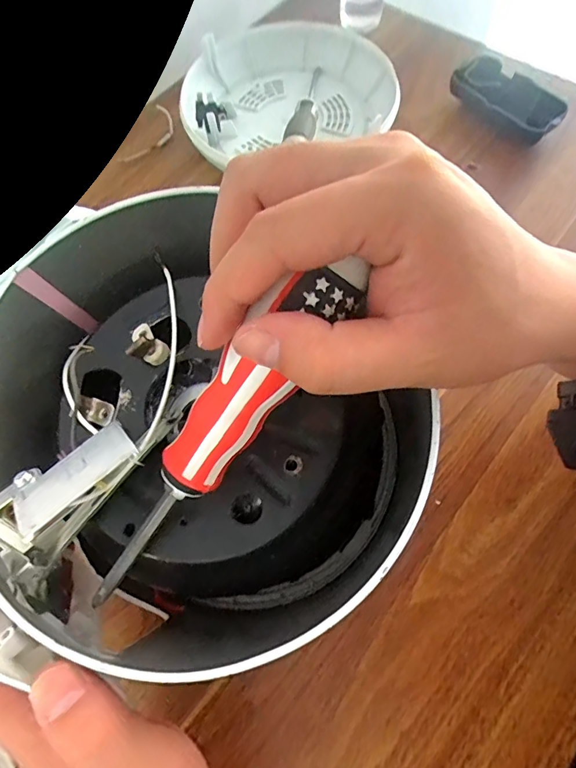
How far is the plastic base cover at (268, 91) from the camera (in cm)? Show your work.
Opposite edges: (180, 118), (394, 67)
Actual size across the line of sight ≈ 22.0 cm
Size in pixels = sqrt((394 - 180)^2 + (118 - 67)^2) = 220 px
Focal length ≈ 460 px
Depth = focal length * actual size / size in pixels = 460 * 22.0 / 220 = 46.0 cm
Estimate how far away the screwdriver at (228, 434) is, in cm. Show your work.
Opposite edges: (368, 269), (92, 600)
Actual size across the line of sight ≈ 16.3 cm
Size in pixels = sqrt((368 - 92)^2 + (600 - 269)^2) = 431 px
Depth = focal length * actual size / size in pixels = 460 * 16.3 / 431 = 17.4 cm
